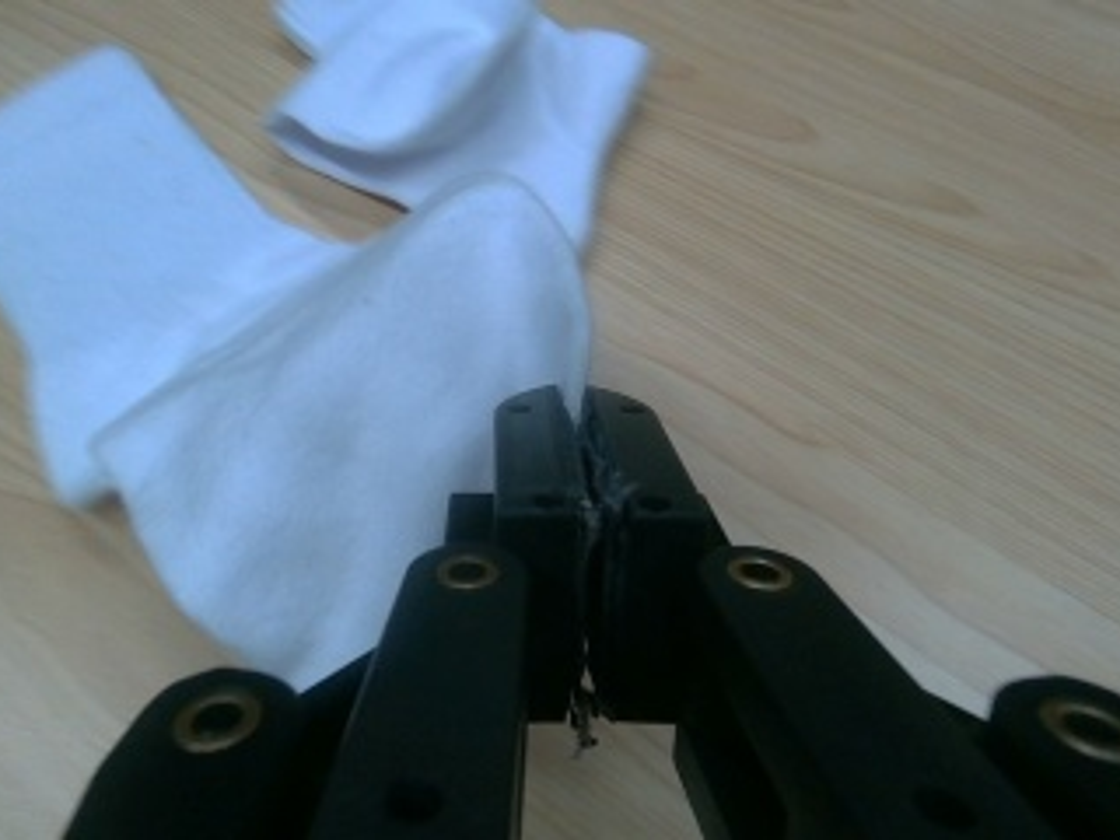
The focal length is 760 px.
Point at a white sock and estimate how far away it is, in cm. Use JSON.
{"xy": [449, 92], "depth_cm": 20.7}
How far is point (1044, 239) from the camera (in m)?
0.21
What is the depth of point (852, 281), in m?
0.20
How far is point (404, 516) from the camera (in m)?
0.14
